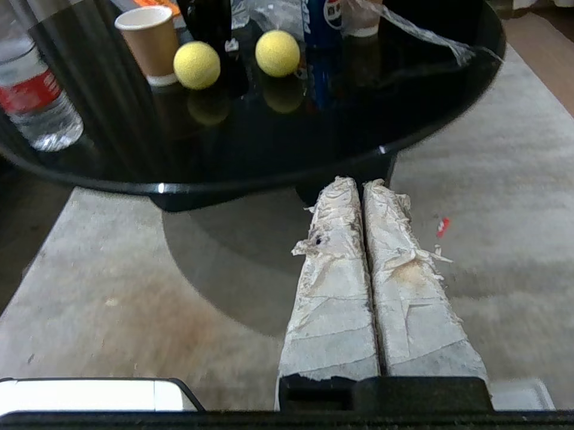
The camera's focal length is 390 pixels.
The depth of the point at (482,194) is 37.1 inches.
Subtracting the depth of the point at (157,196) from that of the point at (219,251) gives 18.8 inches.
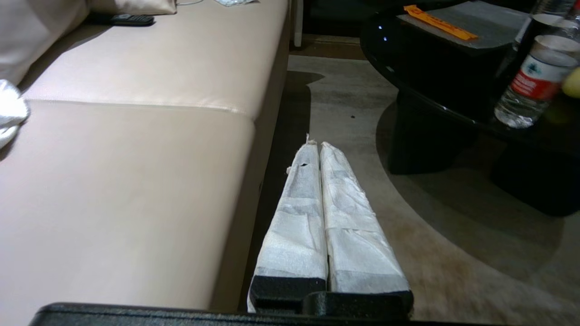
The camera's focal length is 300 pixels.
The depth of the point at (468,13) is 40.2 inches.
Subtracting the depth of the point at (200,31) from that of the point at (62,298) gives -20.5 inches.
